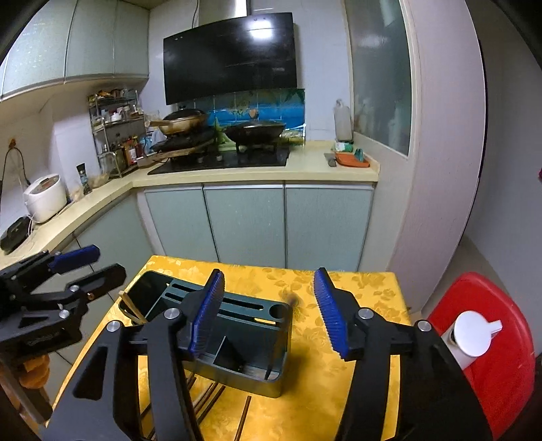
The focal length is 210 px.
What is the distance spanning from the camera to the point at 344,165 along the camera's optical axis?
84.6cm

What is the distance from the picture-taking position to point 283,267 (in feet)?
3.51

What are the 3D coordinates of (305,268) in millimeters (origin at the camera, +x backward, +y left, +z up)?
(-1060, -190, -241)

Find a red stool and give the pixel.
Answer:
(491, 339)

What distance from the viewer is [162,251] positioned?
1.15m

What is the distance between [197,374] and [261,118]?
1326mm

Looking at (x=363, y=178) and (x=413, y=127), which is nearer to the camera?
(x=413, y=127)

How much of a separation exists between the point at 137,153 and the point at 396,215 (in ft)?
4.94

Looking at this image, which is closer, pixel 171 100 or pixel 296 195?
pixel 296 195

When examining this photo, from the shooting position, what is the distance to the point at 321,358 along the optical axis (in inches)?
11.24

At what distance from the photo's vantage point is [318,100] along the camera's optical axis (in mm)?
1113

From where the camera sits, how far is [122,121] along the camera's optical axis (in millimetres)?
1004

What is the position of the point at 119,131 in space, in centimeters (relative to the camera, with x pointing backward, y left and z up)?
(-104.3, 102.1, 62.0)

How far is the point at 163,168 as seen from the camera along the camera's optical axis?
103.9 centimetres

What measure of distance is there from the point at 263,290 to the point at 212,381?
0.22 metres

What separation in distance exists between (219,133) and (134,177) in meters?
0.63

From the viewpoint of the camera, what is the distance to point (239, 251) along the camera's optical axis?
1057mm

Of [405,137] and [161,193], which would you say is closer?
[405,137]
